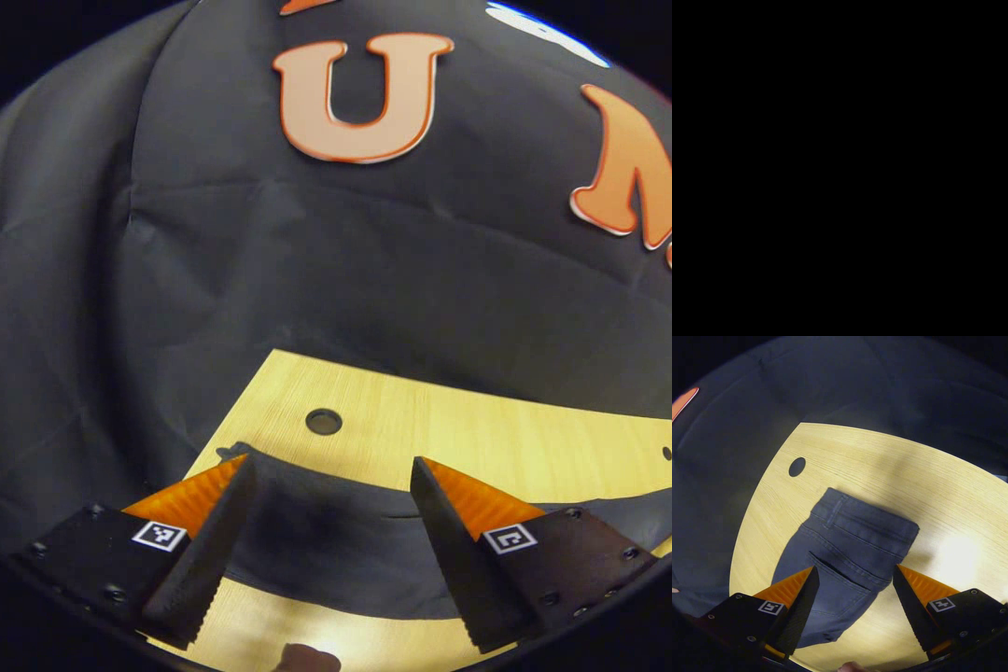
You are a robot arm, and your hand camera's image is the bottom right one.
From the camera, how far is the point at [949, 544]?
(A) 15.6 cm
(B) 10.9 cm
A

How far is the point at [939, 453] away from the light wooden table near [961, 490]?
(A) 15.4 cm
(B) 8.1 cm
B

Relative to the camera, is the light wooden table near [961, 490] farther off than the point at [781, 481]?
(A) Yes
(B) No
B

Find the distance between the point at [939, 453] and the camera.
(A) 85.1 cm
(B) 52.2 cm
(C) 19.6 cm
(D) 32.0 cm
C

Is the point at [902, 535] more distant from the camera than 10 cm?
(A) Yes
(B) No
A

